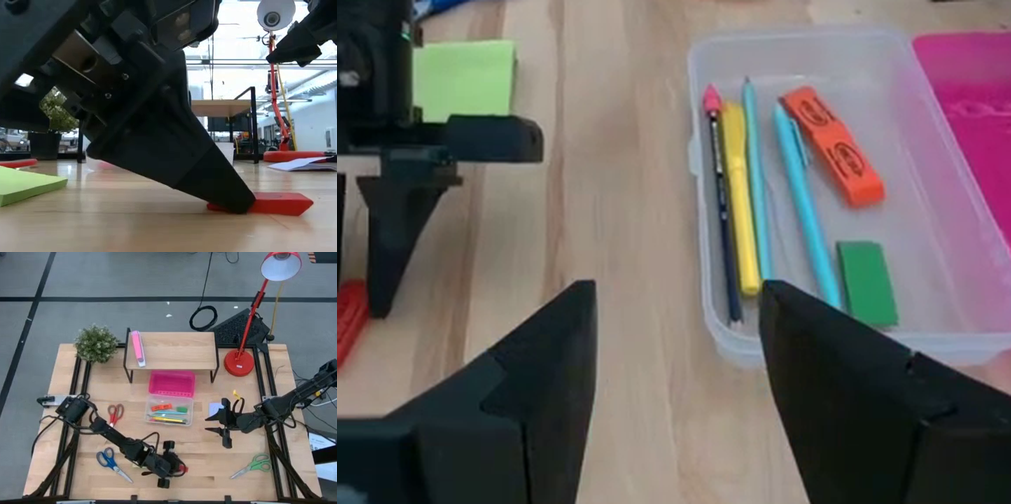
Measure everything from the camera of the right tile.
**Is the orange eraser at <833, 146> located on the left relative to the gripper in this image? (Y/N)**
N

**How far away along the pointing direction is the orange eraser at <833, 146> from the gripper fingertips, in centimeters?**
22.2 centimeters more.

